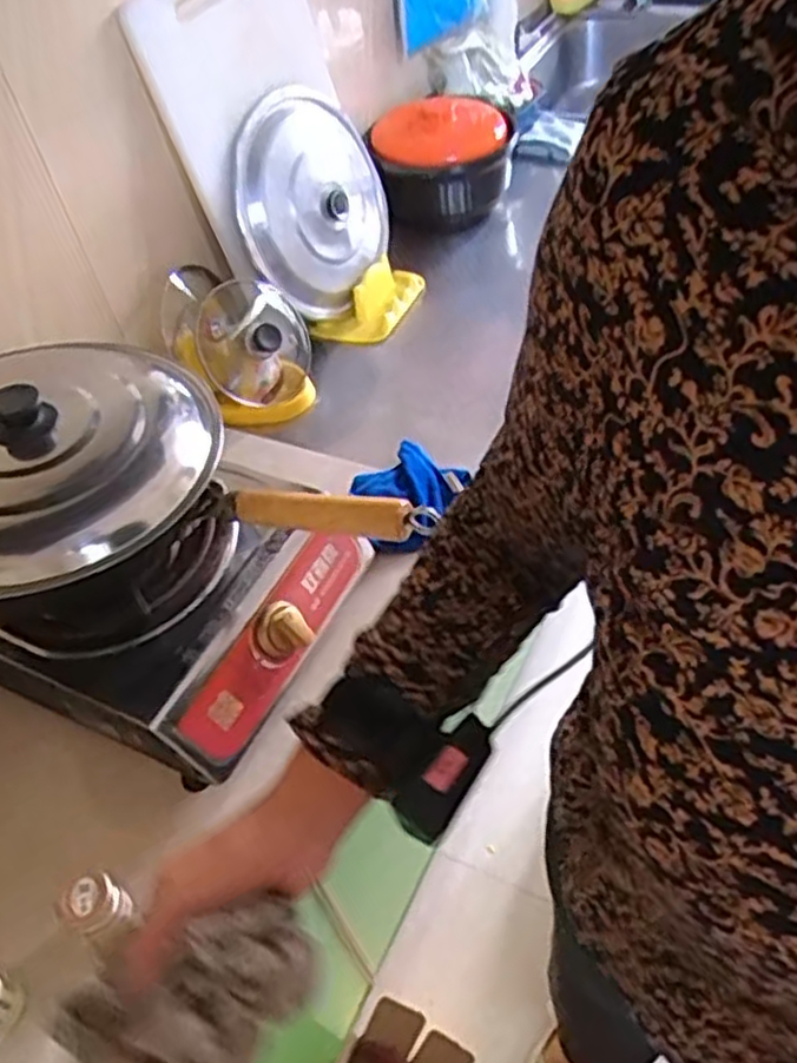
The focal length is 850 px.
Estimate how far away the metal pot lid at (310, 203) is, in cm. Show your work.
Edge pixels: (266, 95), (350, 306)
Real size: about 31.5 cm
Size in the image = sqrt((350 - 266)^2 + (306 - 95)^2) = 227 px
Depth = focal length * real size / size in the image = 850 * 31.5 / 227 = 118.0 cm
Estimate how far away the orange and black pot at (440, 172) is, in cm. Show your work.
Edge pixels: (366, 135), (514, 135)
Real size: about 23.9 cm
Size in the image = 514 - 366 = 148 px
Depth = focal length * real size / size in the image = 850 * 23.9 / 148 = 137.3 cm
